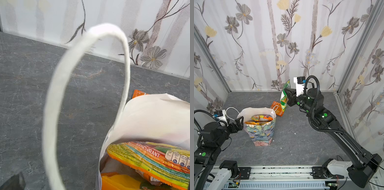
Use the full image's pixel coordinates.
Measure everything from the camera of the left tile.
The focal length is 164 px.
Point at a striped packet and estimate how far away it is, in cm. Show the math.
Location: (158, 160)
Edges: (164, 183), (174, 146)
Size in pixels = √((174 − 164)² + (183 − 146)²) = 38 px
Physical size ≈ 4.8 cm
Depth = focal length × physical size ÷ size in pixels = 164 × 4.8 ÷ 38 = 20.7 cm
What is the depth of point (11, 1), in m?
0.531
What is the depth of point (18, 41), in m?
0.556
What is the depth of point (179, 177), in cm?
19.1
